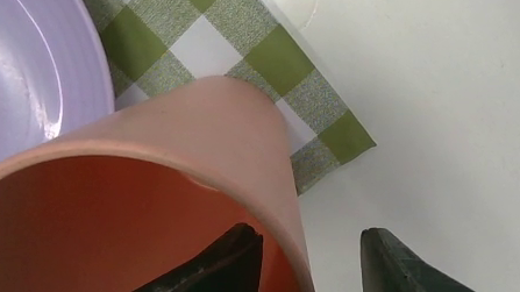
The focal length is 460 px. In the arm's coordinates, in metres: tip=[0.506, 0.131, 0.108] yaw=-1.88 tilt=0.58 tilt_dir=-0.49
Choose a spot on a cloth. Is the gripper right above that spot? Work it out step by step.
Cloth: at (178, 20)
Where the gripper would land: (309, 234)
Gap right in the picture ≈ -0.050 m
Gap up in the picture ≈ 0.068 m
Picture right, in the arm's axes = (cos(yaw), sin(yaw)) = (cos(-1.88), sin(-1.88)) = (-0.304, -0.953)
Picture up, in the arm's axes = (-sin(yaw), cos(yaw)) = (0.953, -0.304)
Move = gap right × picture right + gap up × picture up = -0.050 × (-0.304, -0.953) + 0.068 × (0.953, -0.304) = (0.080, 0.027) m
Target = tip + move = (0.506, 0.131) + (0.080, 0.027) = (0.586, 0.158) m
Distance to move = √(0.080² + 0.027²) = 0.084 m
Lined up (within 0.02 m)? 0.084 ≥ 0.02, so no
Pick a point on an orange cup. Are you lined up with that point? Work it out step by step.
Orange cup: at (85, 215)
Where the gripper would land: (309, 234)
Gap right in the picture ≈ -0.071 m
Gap up in the picture ≈ 0.007 m
Picture right, in the arm's axes = (cos(yaw), sin(yaw)) = (cos(-1.88), sin(-1.88)) = (-0.304, -0.953)
Picture up, in the arm's axes = (-sin(yaw), cos(yaw)) = (0.953, -0.304)
Move = gap right × picture right + gap up × picture up = -0.071 × (-0.304, -0.953) + 0.007 × (0.953, -0.304) = (0.028, 0.066) m
Target = tip + move = (0.506, 0.131) + (0.028, 0.066) = (0.534, 0.197) m
Distance to move = √(0.028² + 0.066²) = 0.072 m
Lined up (within 0.02 m)? 0.072 ≥ 0.02, so no
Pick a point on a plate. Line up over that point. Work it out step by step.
Plate: at (29, 75)
Where the gripper would land: (309, 234)
Gap right in the picture ≈ -0.117 m
Gap up in the picture ≈ 0.044 m
Picture right, in the arm's axes = (cos(yaw), sin(yaw)) = (cos(-1.88), sin(-1.88)) = (-0.304, -0.953)
Picture up, in the arm's axes = (-sin(yaw), cos(yaw)) = (0.953, -0.304)
Move = gap right × picture right + gap up × picture up = -0.117 × (-0.304, -0.953) + 0.044 × (0.953, -0.304) = (0.077, 0.098) m
Target = tip + move = (0.506, 0.131) + (0.077, 0.098) = (0.583, 0.229) m
Distance to move = √(0.077² + 0.098²) = 0.125 m
Lined up before moving (within 0.02 m)? 0.125 ≥ 0.02, so no
